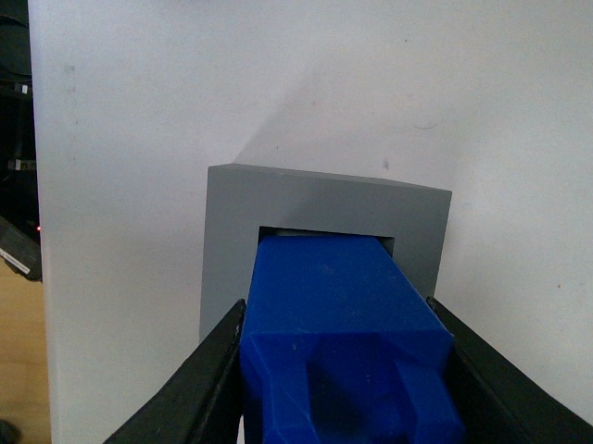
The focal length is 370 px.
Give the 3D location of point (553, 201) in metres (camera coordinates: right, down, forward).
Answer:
(0.162, -0.016, 0.231)

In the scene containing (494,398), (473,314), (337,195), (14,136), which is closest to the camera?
(494,398)

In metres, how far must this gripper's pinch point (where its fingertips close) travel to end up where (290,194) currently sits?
0.047

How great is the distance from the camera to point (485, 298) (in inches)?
9.29

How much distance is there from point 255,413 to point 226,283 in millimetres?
67

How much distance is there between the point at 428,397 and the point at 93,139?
0.207m

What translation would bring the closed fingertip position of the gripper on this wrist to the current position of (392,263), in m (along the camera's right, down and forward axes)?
(0.020, -0.012, 0.008)

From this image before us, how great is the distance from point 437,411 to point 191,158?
180mm

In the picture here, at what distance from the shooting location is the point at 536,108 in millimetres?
221

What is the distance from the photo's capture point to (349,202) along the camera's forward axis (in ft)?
0.435

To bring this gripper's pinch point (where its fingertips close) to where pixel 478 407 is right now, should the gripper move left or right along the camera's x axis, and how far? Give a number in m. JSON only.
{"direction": "right", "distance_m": 0.027}

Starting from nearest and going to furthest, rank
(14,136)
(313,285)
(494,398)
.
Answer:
(494,398) < (313,285) < (14,136)

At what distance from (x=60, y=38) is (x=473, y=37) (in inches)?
8.98

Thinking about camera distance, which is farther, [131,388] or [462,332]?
[131,388]

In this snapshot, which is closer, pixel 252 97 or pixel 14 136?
pixel 252 97

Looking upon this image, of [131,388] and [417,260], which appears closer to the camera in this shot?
[417,260]

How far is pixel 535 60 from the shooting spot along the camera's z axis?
217mm

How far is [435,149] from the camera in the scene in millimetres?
218

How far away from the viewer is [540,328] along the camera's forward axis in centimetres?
24.4

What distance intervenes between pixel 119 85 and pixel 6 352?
118.8 centimetres

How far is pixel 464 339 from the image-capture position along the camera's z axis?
7.9 centimetres

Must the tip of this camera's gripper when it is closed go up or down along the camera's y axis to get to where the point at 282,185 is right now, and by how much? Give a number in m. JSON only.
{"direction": "up", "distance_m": 0.037}

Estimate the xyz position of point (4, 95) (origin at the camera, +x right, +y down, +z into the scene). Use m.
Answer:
(-0.498, -0.223, 0.622)

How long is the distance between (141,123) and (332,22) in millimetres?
120

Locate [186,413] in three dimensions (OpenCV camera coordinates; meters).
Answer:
(-0.018, 0.031, 0.060)

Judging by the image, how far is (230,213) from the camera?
0.433 ft

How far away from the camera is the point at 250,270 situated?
0.442ft
